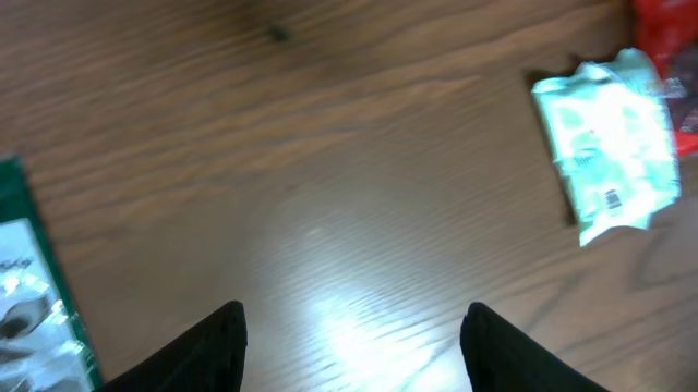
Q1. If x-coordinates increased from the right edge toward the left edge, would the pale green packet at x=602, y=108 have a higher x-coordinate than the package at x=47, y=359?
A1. no

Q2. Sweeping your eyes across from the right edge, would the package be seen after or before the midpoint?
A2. after

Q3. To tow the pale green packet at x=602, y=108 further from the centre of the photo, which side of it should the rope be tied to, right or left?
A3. right

